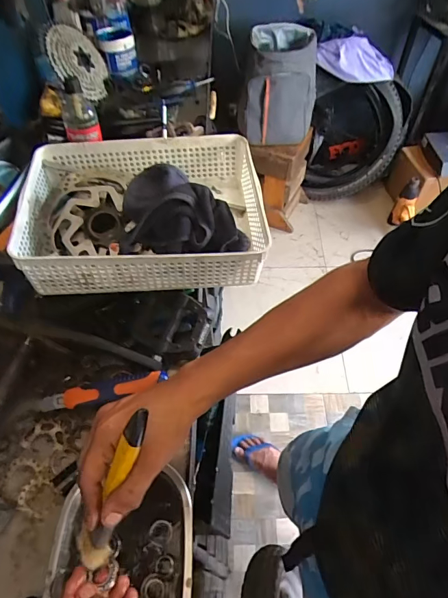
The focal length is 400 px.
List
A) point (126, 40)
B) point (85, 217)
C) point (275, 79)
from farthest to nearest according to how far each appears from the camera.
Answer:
point (275, 79) → point (126, 40) → point (85, 217)

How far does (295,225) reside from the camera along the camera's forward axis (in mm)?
1898

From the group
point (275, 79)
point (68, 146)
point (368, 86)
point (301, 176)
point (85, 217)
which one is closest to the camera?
point (85, 217)

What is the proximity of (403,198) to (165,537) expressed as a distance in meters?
1.74

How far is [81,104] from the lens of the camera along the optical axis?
0.73 metres

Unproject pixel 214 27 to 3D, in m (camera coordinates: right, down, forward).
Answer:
(-0.033, -0.906, 1.328)

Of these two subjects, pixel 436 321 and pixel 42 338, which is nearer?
pixel 436 321

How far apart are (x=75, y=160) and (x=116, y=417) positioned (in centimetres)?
44.6

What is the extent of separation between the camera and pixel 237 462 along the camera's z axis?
127.0cm

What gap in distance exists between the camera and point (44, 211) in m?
0.54

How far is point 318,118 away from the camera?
5.947 ft

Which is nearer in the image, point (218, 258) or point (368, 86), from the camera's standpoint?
point (218, 258)

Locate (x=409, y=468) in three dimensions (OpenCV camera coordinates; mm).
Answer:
(141, 128, 300)

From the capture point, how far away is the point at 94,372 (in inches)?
22.64

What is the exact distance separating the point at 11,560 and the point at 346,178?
1911 mm

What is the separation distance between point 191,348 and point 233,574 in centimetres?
91.6

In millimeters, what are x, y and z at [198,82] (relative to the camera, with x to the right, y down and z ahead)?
(-68, -570, 1047)

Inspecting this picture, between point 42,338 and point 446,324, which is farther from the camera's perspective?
point 42,338

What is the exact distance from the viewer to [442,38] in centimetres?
154.9

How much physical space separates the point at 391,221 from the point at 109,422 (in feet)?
6.00

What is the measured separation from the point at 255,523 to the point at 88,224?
106.8 centimetres

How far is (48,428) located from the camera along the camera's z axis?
540 millimetres

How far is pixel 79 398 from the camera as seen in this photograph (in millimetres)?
536
